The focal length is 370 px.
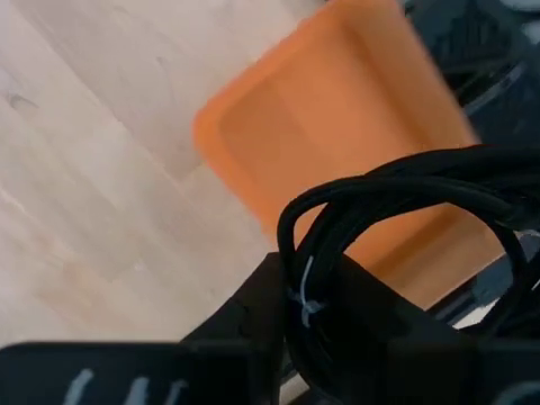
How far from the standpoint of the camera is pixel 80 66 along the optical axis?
0.229m

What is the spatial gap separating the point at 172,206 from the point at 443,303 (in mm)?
195

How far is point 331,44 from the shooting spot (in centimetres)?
23.4

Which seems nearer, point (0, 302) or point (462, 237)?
point (462, 237)

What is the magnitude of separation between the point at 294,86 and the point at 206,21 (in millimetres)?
68

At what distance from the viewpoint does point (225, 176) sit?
0.255m

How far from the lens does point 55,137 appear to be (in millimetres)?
240

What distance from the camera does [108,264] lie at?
26.9cm

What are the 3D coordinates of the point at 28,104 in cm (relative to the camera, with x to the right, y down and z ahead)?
(-15.8, -6.4, 23.3)

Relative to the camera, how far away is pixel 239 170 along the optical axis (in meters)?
0.255

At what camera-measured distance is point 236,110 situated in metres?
0.243

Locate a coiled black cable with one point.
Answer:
(441, 237)

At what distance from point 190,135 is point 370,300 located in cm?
19.9

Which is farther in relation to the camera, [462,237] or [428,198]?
[462,237]

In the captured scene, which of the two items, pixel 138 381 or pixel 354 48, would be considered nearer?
pixel 138 381

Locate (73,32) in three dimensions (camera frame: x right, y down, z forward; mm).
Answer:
(-123, -106, 223)

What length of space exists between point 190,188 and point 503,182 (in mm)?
202

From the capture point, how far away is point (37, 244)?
0.854 feet
